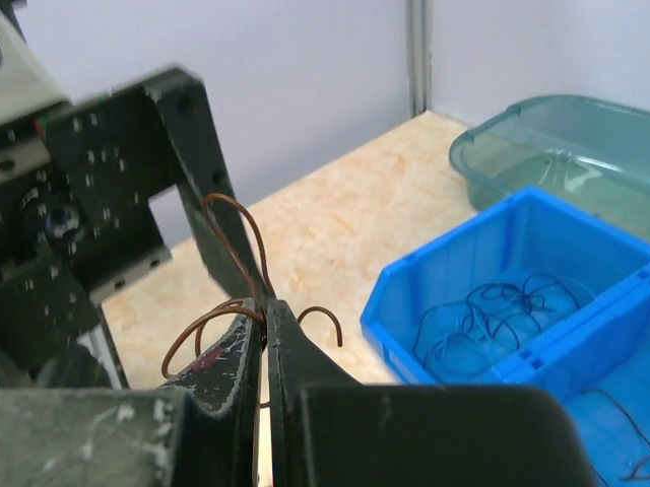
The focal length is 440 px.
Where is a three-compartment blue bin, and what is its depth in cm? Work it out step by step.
Pixel: (563, 261)
Edges: (387, 363), (599, 220)
Apparent span = √((599 - 387)² + (363 - 220)²) = 256 px
Physical span ≈ 25.1 cm
Depth = focal length · physical span / apparent span = 440 · 25.1 / 256 = 43.1 cm
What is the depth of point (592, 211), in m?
0.582
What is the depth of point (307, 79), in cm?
76.4
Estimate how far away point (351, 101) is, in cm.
83.3
